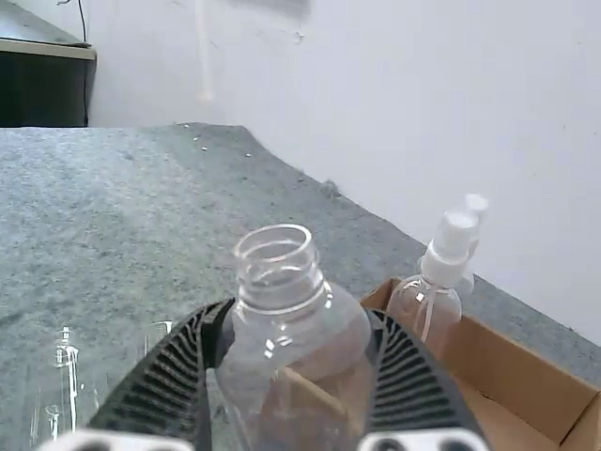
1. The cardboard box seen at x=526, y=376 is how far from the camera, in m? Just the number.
0.302
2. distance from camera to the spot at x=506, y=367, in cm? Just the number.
31.0
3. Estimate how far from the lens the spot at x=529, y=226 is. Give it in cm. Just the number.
46.4
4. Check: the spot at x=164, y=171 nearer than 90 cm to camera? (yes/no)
Yes.
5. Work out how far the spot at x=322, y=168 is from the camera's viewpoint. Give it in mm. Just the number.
654
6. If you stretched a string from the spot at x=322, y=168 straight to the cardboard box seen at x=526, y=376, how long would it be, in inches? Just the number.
16.7
